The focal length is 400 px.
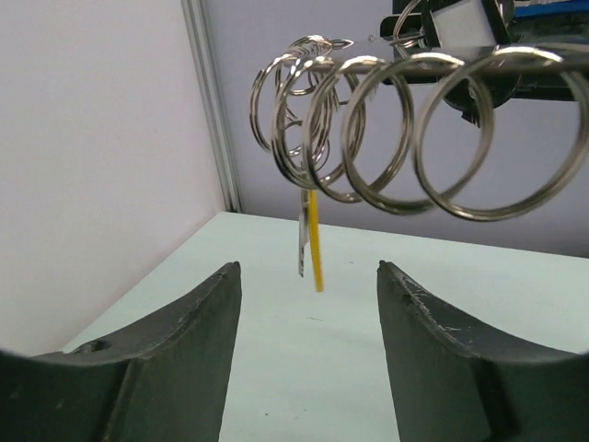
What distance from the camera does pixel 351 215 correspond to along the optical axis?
0.787m

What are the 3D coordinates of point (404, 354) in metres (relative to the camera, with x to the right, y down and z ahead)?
(0.029, 0.035, 0.103)

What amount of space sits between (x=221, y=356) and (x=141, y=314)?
1.752ft

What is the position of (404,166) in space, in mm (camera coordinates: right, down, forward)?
(197, -98, 699)

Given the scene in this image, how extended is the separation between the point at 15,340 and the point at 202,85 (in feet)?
1.681

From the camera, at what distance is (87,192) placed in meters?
0.573

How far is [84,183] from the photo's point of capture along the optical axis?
56.6 cm

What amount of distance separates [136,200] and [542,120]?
25.47 inches

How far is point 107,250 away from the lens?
0.614m

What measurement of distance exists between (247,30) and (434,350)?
73.2 cm

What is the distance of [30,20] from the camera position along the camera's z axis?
1.568ft

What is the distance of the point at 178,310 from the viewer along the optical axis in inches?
3.88

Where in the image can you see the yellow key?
[315, 241]

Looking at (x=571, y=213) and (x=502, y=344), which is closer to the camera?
(x=502, y=344)

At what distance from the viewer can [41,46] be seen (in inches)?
19.40

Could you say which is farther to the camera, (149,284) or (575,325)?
(149,284)

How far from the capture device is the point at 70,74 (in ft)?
1.738

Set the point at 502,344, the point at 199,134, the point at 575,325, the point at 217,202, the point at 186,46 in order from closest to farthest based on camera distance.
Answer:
the point at 502,344
the point at 575,325
the point at 186,46
the point at 199,134
the point at 217,202
